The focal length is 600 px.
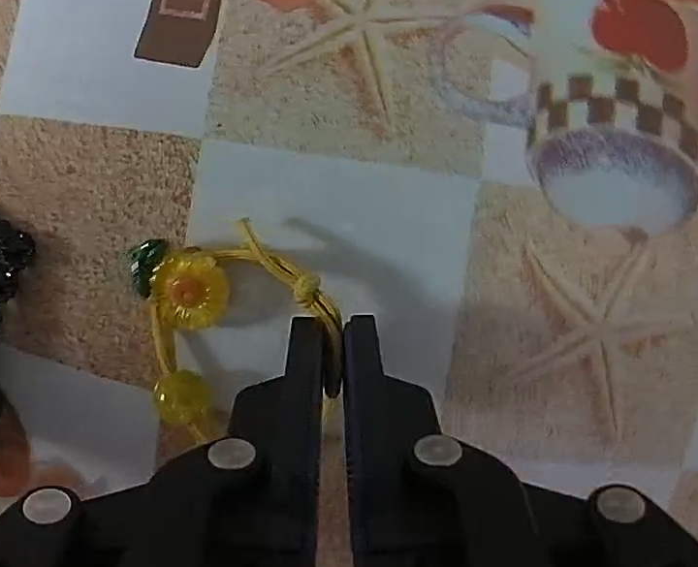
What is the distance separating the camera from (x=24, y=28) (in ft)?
0.461

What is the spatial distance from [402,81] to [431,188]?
0.026m

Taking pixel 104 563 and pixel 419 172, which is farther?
pixel 419 172

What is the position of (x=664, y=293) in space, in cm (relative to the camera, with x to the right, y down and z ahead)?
(7.6, 0.5, 13.0)

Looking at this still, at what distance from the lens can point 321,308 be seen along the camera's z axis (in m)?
0.133

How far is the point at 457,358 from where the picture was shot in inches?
5.34

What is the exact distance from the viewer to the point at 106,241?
142 mm

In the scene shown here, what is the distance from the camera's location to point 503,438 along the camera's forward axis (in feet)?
0.446

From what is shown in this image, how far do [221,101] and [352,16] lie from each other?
3.8 cm

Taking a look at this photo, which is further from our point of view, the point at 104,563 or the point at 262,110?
the point at 262,110

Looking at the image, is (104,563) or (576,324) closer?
(104,563)

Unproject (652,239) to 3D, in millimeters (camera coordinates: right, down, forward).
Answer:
(72, -8, 129)

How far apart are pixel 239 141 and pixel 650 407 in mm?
119

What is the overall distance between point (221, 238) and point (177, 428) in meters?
0.049

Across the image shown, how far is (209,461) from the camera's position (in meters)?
0.073

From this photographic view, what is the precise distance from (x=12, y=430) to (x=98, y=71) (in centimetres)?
10.4

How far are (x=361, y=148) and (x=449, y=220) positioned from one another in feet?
0.085

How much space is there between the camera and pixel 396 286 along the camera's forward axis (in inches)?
5.35

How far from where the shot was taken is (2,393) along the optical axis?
0.483ft

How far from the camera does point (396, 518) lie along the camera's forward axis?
7.0 cm

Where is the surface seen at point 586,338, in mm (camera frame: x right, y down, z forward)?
(55, 14, 133)
